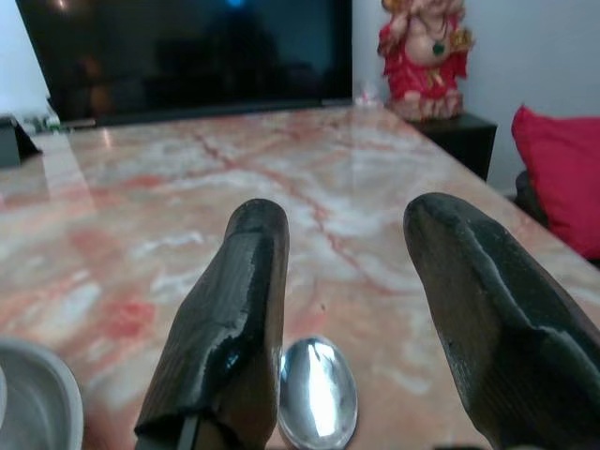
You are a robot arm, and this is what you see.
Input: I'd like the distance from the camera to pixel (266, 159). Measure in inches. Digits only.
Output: 21.5
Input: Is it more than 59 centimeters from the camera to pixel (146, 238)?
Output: no
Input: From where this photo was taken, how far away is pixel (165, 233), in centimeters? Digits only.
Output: 36.3
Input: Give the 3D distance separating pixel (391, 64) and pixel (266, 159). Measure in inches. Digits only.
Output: 33.6
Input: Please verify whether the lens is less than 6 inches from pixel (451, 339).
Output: yes
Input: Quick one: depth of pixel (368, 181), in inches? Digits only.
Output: 17.7
